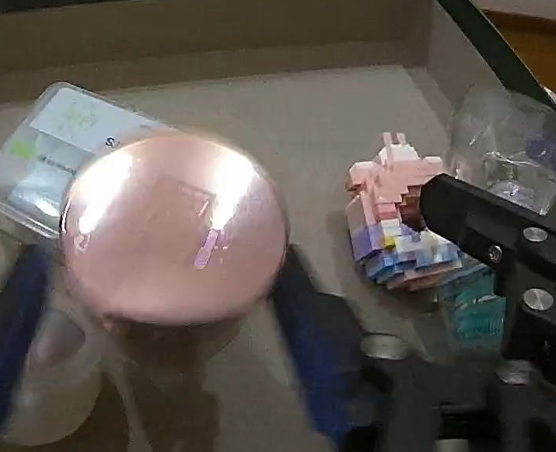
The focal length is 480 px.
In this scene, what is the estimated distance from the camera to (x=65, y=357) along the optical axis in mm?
117

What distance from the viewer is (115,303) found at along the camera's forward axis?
0.086m

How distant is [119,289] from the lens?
0.087 metres

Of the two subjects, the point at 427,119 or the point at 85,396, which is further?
the point at 427,119

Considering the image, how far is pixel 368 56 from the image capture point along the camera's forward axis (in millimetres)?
261

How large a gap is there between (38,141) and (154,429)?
10.8 cm

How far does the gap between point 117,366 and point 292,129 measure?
131 millimetres

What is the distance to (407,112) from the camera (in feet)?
0.810

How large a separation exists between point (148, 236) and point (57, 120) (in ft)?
0.301

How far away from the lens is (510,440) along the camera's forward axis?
65 mm

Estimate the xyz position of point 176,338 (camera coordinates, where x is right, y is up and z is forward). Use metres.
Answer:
(-0.019, -0.023, 0.095)

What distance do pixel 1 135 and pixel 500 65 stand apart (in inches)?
9.57

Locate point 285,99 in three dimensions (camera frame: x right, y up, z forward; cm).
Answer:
(0.5, 6.2, 23.1)

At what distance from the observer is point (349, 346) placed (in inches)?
3.42

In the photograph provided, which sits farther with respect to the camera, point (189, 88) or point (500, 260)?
point (189, 88)

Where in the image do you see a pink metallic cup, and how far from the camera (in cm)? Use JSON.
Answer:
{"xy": [173, 226], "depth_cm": 9.5}

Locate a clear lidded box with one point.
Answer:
(49, 156)

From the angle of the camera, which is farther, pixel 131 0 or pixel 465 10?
pixel 465 10

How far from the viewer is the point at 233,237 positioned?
97mm
